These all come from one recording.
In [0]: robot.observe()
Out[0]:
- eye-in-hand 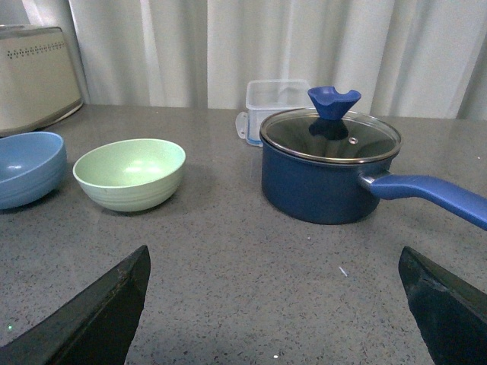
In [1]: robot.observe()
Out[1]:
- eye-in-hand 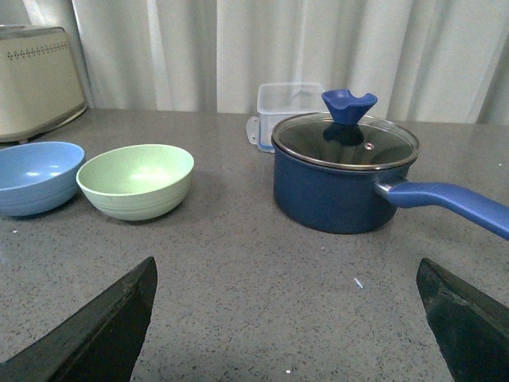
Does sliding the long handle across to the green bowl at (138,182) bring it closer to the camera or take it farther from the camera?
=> Farther.
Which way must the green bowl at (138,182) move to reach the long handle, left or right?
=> Right.
